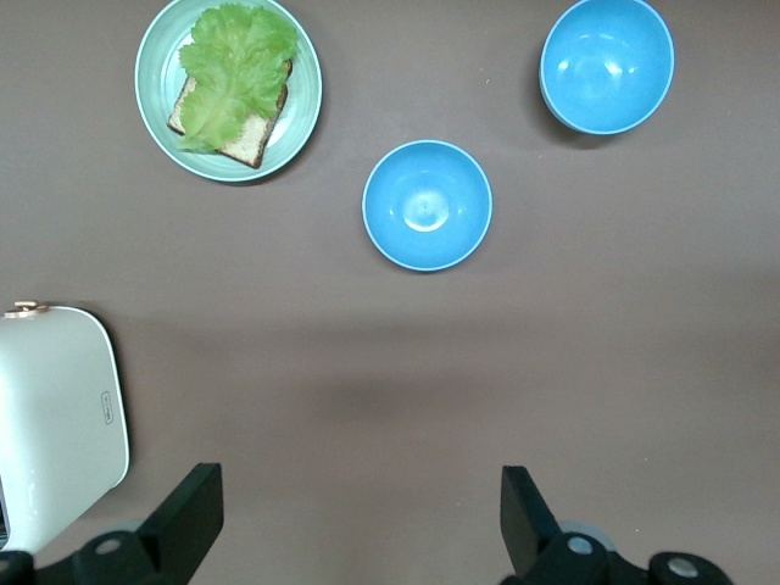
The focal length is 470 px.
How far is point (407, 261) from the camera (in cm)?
52.3
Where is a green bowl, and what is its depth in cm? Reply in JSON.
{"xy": [161, 76], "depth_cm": 51.1}
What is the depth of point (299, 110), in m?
0.518
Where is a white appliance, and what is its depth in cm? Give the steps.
Pixel: (63, 427)
Endpoints: (64, 306), (64, 529)
Span in the image = 529 - 306 = 223 px
True span ≈ 23.8 cm
Depth = focal length * true span / span in the image = 470 * 23.8 / 223 = 50.2 cm
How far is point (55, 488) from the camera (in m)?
0.447
